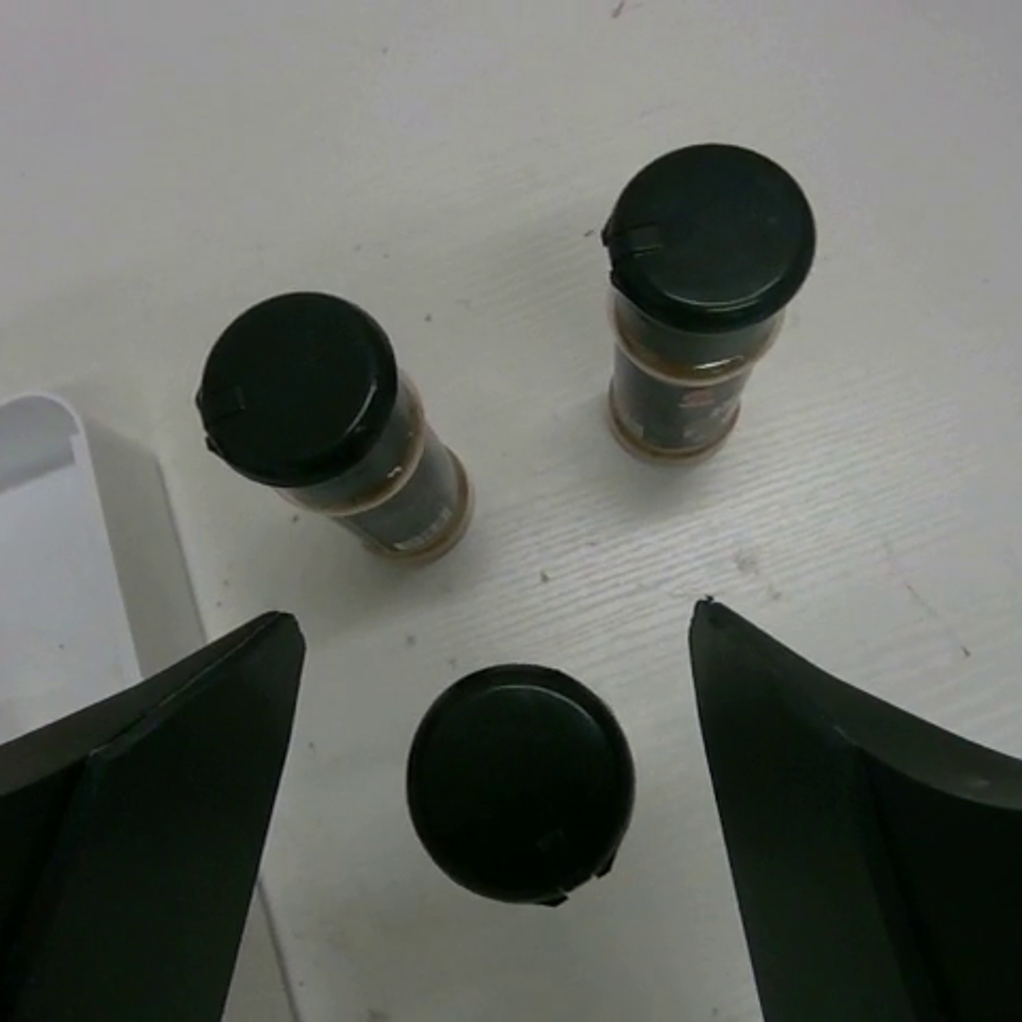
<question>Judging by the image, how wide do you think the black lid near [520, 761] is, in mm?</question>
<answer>Around 39 mm, I'd say.</answer>
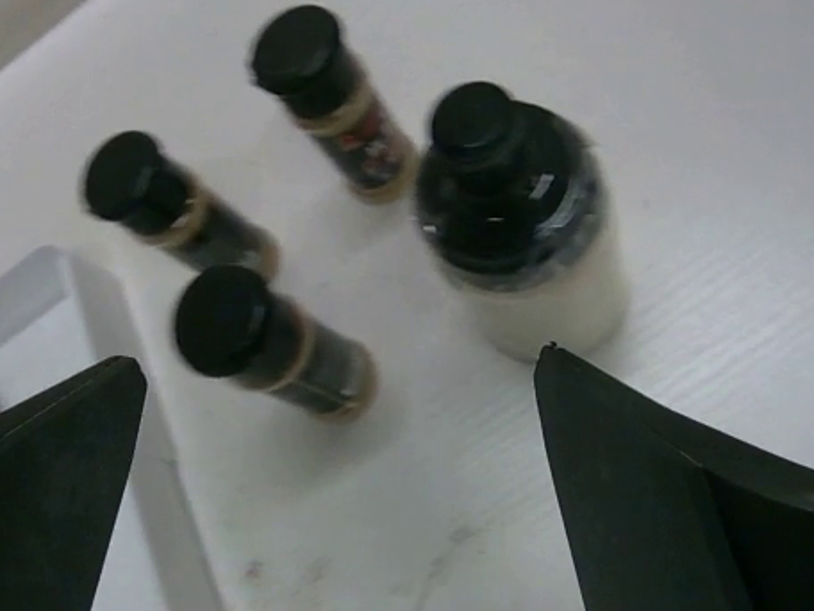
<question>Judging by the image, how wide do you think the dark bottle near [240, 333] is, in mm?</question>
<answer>Around 34 mm, I'd say.</answer>
